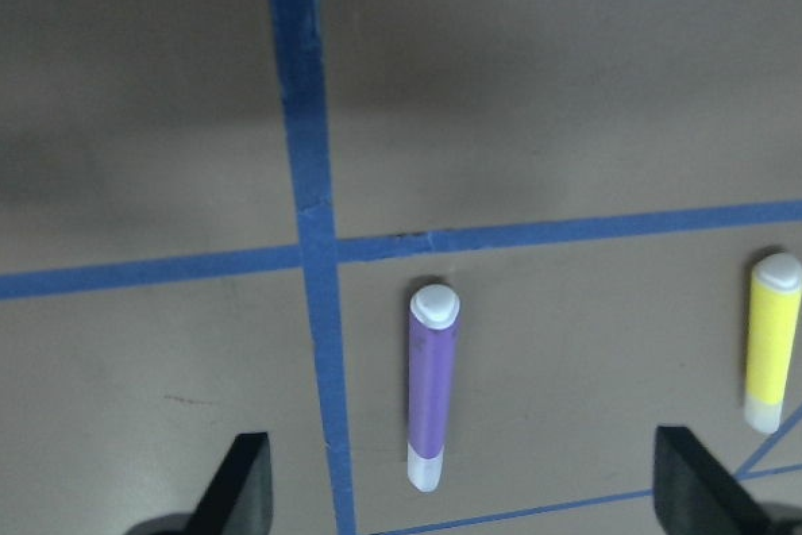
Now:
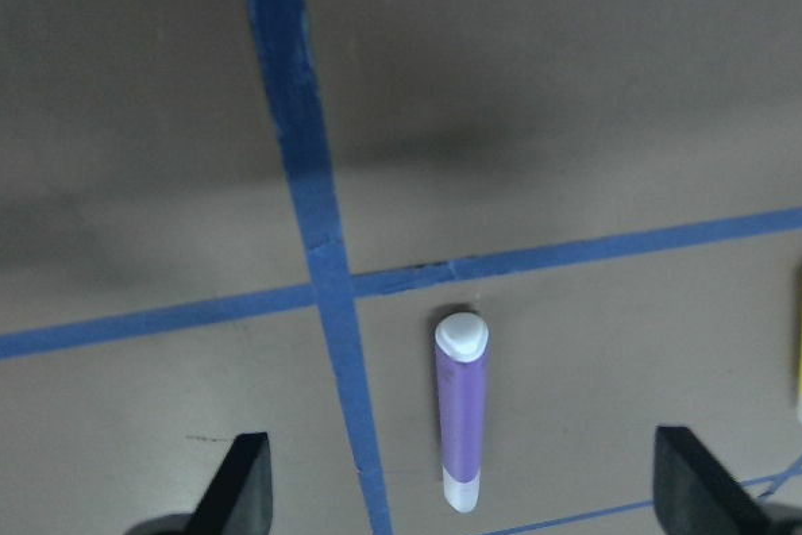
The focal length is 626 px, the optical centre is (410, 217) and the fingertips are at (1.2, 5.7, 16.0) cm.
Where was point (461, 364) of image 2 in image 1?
[433, 331]
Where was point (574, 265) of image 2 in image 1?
[542, 245]
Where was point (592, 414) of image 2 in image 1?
[552, 400]
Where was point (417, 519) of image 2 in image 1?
[380, 501]
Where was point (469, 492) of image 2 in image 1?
[432, 470]
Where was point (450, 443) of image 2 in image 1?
[417, 416]
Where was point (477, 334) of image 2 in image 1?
[449, 304]
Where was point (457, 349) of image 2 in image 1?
[430, 317]
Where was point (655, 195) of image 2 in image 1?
[619, 181]
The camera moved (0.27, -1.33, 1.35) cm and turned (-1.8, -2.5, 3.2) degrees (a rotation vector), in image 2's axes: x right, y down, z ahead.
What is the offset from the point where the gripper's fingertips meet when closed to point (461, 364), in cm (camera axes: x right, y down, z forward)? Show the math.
Same point in image 1: (433, 331)
Lens distortion: small
Without the rotation = (433, 331) rotated by (1.8, 2.5, -3.2) degrees = (466, 309)
Shift in y = 309 − 364 = -55 px
Pixels from centre = 309 − 217 = 92 px
Depth = (focal length × move down − pixels from centre × move ahead) / shift = (626 × (-1.33) − 92 × 1.35) / (-55) = (-832.58 − 124.2) / (-55) = -956.78 / (-55) = 17.4 cm
Right of the camera = (x − centre x) × depth / focal length = (461 − 410) × 17.4 / 626 = 1.4 cm
Down from the camera = (y − centre y) × depth / focal length = (364 − 217) × 17.4 / 626 = 4.1 cm
From the fingertips = (right, down, depth) − fingertips = (1.4, 4.1, 17.4) − (1.2, 5.7, 16.0) = (0.2, -1.6, 1.4) cm
Between the fingers? no
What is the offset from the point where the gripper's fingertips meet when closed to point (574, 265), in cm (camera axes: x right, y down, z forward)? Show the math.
Same point in image 1: (542, 245)
Lens distortion: small
Without the rotation = (542, 245) rotated by (1.8, 2.5, -3.2) degrees = (572, 217)
Shift in y = 217 − 265 = -48 px
Pixels from centre = 217 − 217 = 0 px
Depth = (focal length × move down − pixels from centre × move ahead) / shift = (626 × (-1.33) − 0 × 1.35) / (-48) = (-832.58 − 0) / (-48) = -832.58 / (-48) = 17.3 cm
Right of the camera = (x − centre x) × depth / focal length = (574 − 410) × 17.3 / 626 = 4.5 cm
Down from the camera = (y − centre y) × depth / focal length = (265 − 217) × 17.3 / 626 = 1.3 cm
From the fingertips = (right, down, depth) − fingertips = (4.5, 1.3, 17.3) − (1.2, 5.7, 16.0) = (3.3, -4.4, 1.3) cm
Between the fingers? no
